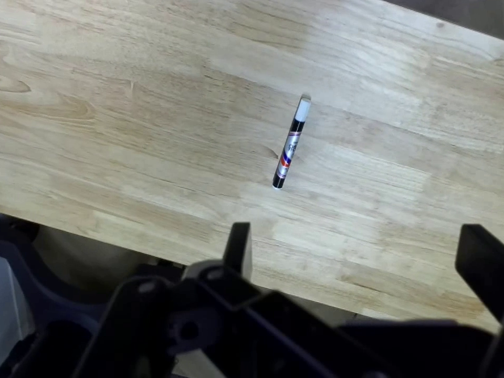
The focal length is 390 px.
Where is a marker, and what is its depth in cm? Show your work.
Pixel: (290, 147)
Opposite edges: (276, 188), (307, 95)
Span in the image = sqrt((307 - 276)^2 + (188 - 95)^2) = 98 px
Real span: about 14.7 cm
Depth = focal length * real span / span in the image = 390 * 14.7 / 98 = 58.5 cm
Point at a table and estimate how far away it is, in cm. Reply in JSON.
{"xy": [119, 132], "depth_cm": 58.1}
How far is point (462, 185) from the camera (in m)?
0.562
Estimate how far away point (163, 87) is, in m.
0.535
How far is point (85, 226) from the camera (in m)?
0.698
